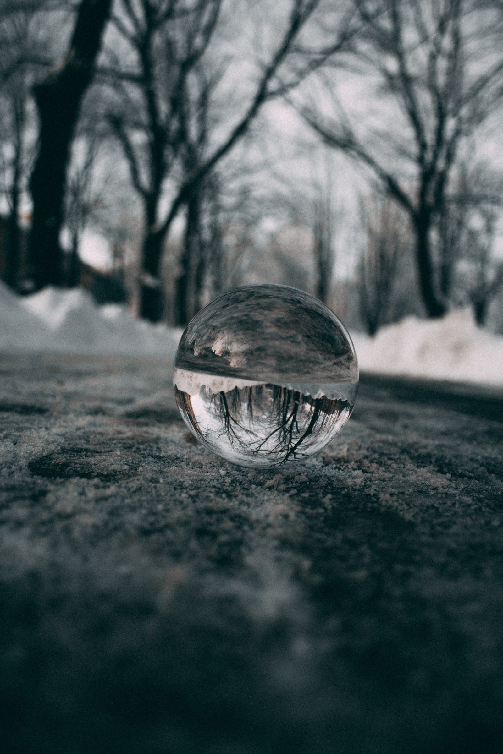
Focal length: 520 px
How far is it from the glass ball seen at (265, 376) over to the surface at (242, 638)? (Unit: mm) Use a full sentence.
The segment joining the glass ball seen at (265, 376) and the surface at (242, 638) has a length of 100 mm.

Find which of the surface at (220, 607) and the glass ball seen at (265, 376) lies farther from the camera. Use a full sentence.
In terms of distance to the camera, between the surface at (220, 607) and the glass ball seen at (265, 376) the larger belongs to the glass ball seen at (265, 376).

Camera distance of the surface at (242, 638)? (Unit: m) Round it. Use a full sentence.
The surface at (242, 638) lies at roughly 0.17 m from the camera.

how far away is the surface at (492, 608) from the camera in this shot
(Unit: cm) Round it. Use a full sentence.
The camera sees the surface at (492, 608) at a depth of 18 cm.

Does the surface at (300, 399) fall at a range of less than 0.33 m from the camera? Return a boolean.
True

